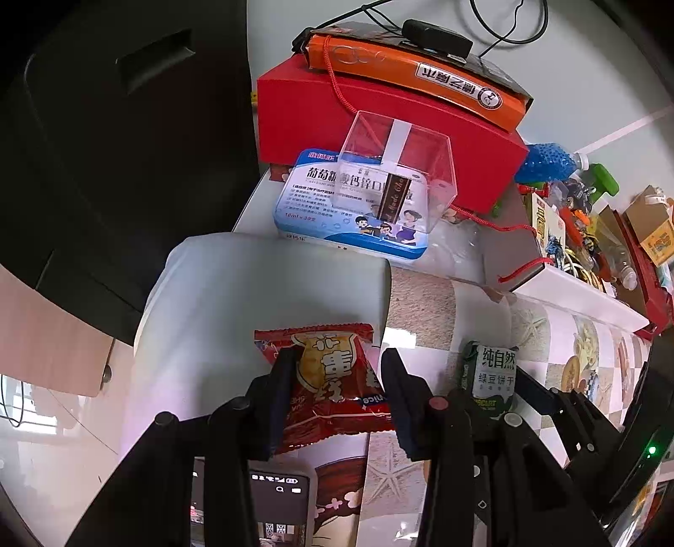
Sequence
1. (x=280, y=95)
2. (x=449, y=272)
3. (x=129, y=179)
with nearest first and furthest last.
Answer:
1. (x=129, y=179)
2. (x=280, y=95)
3. (x=449, y=272)

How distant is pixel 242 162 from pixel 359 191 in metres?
0.168

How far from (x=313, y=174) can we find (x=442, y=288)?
0.164 metres

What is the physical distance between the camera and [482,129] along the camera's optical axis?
0.644 feet

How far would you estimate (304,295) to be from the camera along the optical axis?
0.198 meters

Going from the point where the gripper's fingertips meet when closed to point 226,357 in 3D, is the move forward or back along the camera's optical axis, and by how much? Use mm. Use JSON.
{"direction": "forward", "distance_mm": 37}

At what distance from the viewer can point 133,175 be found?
0.442 ft

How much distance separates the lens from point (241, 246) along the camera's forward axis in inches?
8.42

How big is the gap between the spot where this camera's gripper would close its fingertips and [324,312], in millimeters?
64

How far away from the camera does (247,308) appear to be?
187mm

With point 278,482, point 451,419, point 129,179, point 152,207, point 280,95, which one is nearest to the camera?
point 451,419

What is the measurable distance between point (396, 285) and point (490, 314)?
0.086 meters

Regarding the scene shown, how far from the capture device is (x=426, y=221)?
0.760 ft

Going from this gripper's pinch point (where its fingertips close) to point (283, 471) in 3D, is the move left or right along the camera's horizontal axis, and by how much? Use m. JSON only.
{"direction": "left", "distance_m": 0.022}

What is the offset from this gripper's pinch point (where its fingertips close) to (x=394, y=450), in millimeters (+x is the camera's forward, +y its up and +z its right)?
(17, -74, 40)

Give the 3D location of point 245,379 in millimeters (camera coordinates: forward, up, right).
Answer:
(162, -62, -62)

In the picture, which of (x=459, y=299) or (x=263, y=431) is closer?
(x=263, y=431)

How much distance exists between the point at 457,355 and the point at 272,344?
0.426 ft

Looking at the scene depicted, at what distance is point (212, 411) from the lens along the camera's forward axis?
149 mm

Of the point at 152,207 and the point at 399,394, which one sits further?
the point at 152,207

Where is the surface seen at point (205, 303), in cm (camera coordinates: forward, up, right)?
(18.5, -1.1, -10.2)

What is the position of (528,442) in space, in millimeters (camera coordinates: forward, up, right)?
(50, -45, 57)

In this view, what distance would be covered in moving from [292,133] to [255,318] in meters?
0.207

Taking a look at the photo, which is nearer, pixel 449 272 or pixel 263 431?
pixel 263 431

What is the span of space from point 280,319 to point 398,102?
230 millimetres

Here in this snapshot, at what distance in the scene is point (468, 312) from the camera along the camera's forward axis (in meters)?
0.184

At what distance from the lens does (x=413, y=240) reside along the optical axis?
0.724ft
